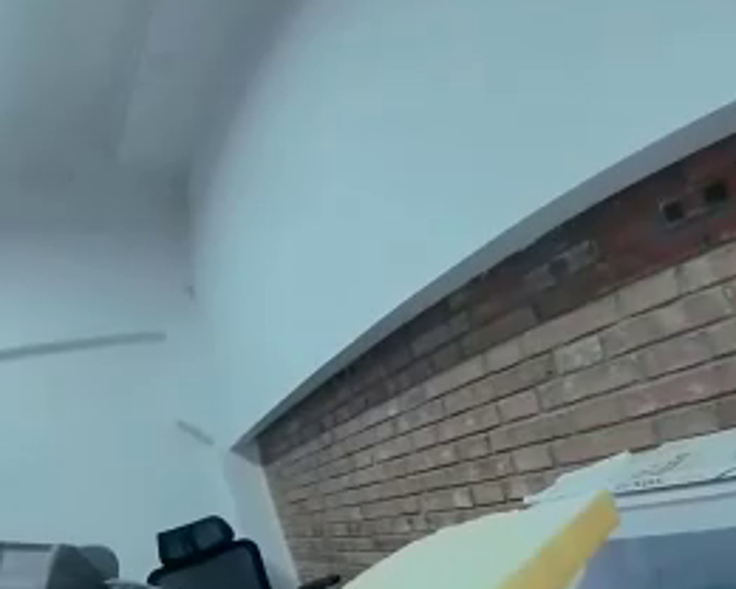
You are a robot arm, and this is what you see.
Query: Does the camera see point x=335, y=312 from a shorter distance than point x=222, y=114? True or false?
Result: true
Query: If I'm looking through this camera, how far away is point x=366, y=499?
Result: 1.40 meters
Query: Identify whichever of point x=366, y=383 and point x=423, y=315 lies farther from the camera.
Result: point x=366, y=383
